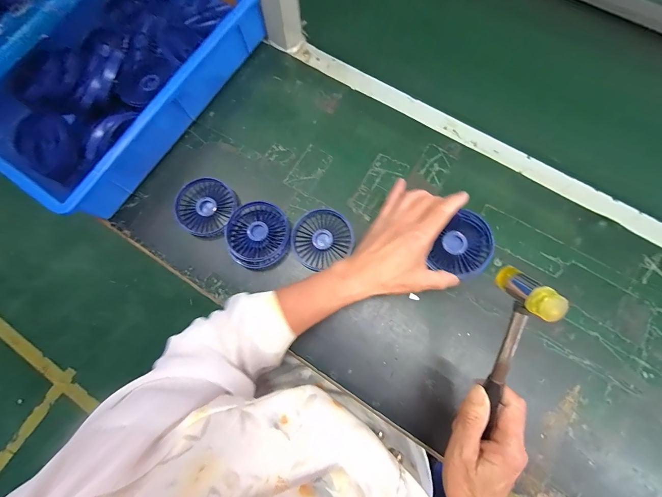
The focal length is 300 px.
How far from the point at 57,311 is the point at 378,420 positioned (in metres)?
1.30

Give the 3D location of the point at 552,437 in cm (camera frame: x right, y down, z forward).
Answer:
(27.2, 23.2, 36.7)

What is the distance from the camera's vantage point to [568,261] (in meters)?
0.41

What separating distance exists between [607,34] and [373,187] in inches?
26.58

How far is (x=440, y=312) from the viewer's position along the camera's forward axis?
40.8 centimetres

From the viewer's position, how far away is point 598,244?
1.365 ft

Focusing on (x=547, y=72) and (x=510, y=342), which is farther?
(x=547, y=72)

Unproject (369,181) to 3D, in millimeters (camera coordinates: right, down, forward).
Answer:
(59, -102, 453)

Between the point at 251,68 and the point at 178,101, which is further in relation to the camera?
the point at 251,68

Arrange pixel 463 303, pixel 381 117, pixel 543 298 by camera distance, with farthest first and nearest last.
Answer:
pixel 381 117 > pixel 463 303 > pixel 543 298

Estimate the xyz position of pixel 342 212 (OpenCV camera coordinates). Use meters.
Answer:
(0.017, -0.054, 0.449)

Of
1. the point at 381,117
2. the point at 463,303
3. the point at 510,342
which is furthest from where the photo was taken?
the point at 381,117

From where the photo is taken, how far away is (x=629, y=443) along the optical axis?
360mm

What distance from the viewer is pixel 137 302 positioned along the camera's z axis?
3.810 ft

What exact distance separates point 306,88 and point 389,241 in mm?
314

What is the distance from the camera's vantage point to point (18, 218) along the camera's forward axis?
1237mm

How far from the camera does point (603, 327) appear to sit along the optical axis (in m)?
0.39

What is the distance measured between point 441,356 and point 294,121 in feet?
1.35

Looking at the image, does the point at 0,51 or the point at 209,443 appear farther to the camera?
the point at 0,51

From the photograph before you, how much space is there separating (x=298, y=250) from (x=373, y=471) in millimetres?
269

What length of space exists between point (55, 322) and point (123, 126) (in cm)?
113.4

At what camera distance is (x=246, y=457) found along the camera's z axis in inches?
7.94

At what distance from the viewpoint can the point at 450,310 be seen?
0.41 metres
